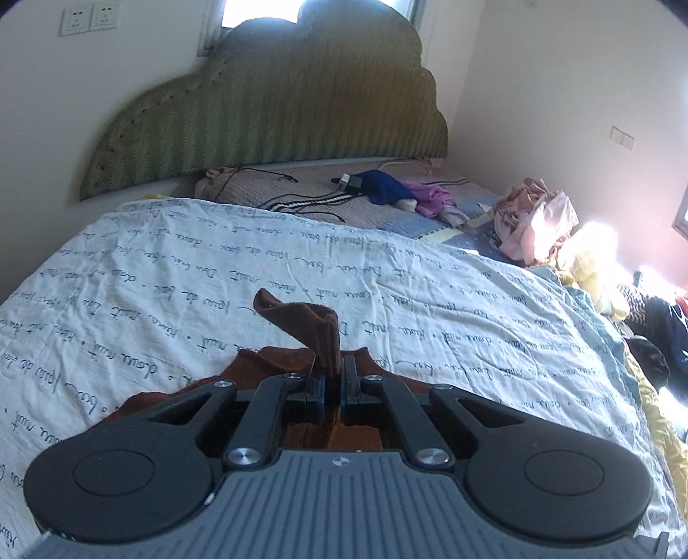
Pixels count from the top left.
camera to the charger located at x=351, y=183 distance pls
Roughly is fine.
around 3 ft
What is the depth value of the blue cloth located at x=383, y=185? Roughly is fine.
around 3 ft
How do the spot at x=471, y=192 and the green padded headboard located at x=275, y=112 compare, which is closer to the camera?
the green padded headboard located at x=275, y=112
